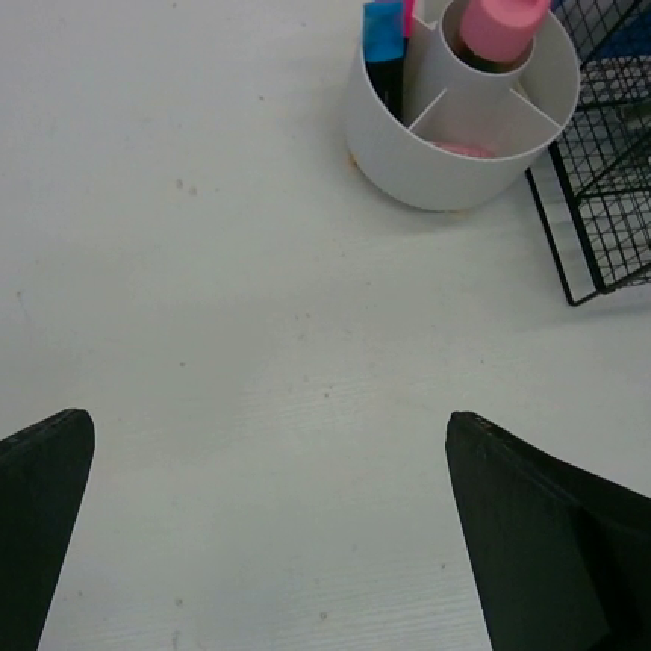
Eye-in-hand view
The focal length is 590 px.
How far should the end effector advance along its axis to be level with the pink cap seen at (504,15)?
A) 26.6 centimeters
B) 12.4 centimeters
A)
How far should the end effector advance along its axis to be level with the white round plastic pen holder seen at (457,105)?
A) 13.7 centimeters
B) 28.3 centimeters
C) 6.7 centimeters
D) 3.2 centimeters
B)
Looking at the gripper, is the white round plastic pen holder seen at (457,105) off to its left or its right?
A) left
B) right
B)
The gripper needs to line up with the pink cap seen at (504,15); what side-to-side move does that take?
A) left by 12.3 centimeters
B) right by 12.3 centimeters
B)
